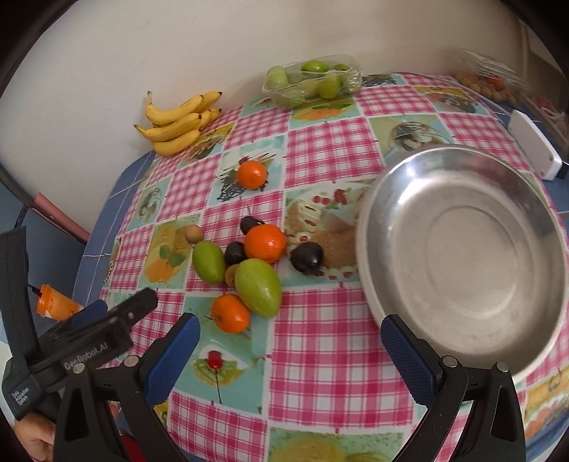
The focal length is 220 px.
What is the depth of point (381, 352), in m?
0.15
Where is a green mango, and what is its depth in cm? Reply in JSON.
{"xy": [258, 284], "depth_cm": 17.7}
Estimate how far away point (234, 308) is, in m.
0.18
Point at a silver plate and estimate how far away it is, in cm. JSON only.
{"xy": [461, 249], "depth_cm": 15.8}
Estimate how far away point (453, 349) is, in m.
0.13
